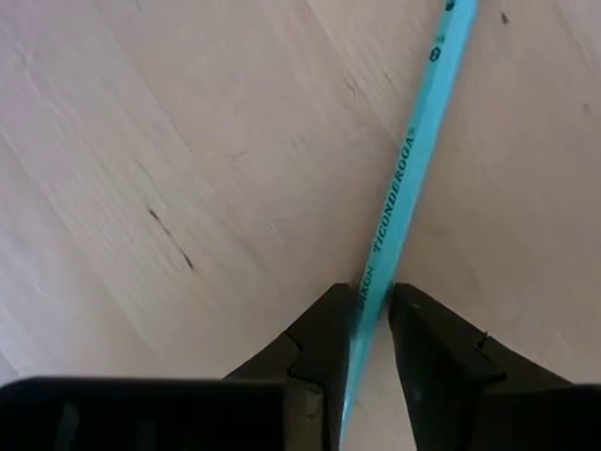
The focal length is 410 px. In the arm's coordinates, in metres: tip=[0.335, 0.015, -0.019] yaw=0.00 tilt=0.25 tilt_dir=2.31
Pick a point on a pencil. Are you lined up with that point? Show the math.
Pencil: at (402, 199)
Going straight down, the gripper lands at: (374, 300)
Error right in the image ≈ 0.007 m
Error up in the image ≈ 0.028 m
Image right, in the arm's axes = (cos(yaw), sin(yaw)) = (cos(0.00), sin(0.00)) = (1.000, 0.000)
Image up, in the arm's axes = (-sin(yaw), cos(yaw)) = (0.000, 1.000)
Move = error right × image right + error up × image up = 0.007 × (1.000, 0.000) + 0.028 × (0.000, 1.000) = (0.007, 0.028) m
New position = tip + move = (0.335, 0.015) + (0.007, 0.028) = (0.342, 0.043) m
Length of the move = √(0.007² + 0.028²) = 0.029 m
Lined up (within 0.02 m)? 0.029 ≥ 0.02, so no
